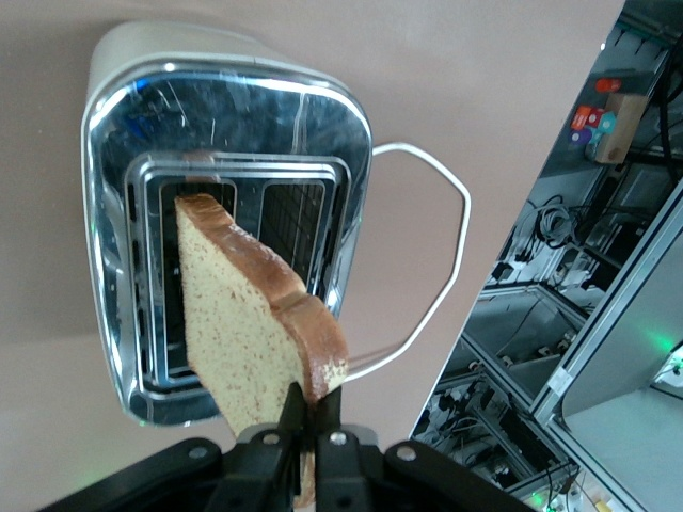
the speckled bread slice at (240, 320) vs the spot at pixel (332, 318) nearer: the spot at pixel (332, 318)
the toaster at (117, 128) compared to the spot at pixel (337, 194), nearer: the toaster at (117, 128)
the spot at pixel (662, 289) depth: 1.065 m
the spot at pixel (550, 64) distance from lens: 0.522 m
distant one of the spot at pixel (64, 486), the spot at pixel (219, 99): the spot at pixel (64, 486)
measured depth of the spot at pixel (441, 459): 0.107 m
the toaster at (117, 128) to the speckled bread slice at (240, 320) straight line: 0.103 m
